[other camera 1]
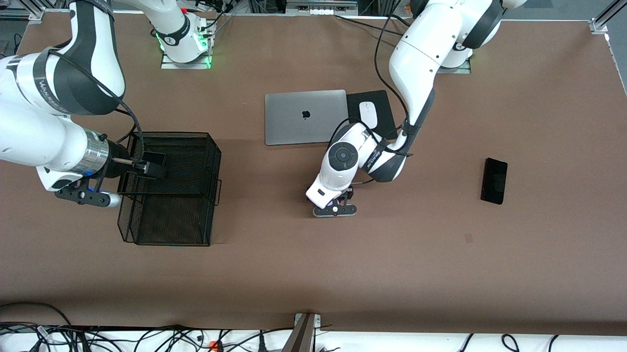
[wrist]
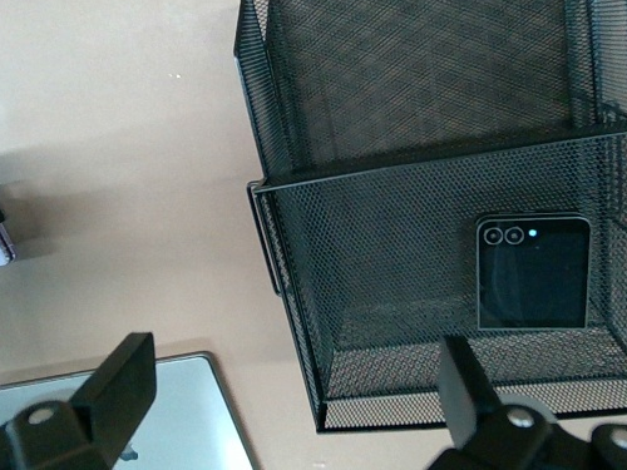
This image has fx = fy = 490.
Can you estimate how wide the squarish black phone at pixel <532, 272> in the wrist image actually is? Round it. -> It's about 7 cm across.
